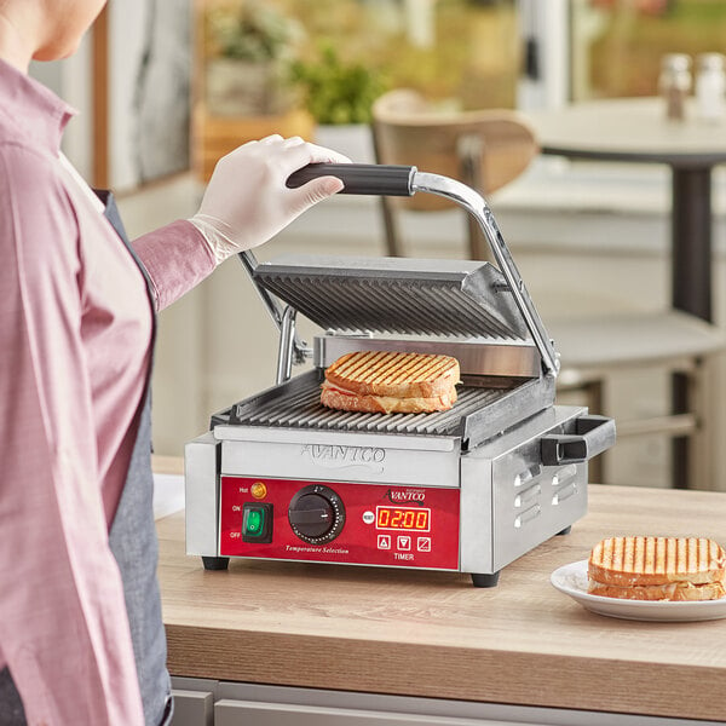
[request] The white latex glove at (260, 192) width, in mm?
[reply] 85mm
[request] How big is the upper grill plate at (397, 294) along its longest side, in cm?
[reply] 26.4cm
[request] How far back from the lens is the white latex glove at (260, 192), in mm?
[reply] 2141mm
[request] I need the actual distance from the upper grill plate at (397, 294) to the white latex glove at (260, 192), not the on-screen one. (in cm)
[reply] 21.0cm
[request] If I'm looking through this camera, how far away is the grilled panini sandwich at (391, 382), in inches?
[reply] 88.1in
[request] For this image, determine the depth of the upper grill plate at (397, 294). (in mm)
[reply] 2280mm
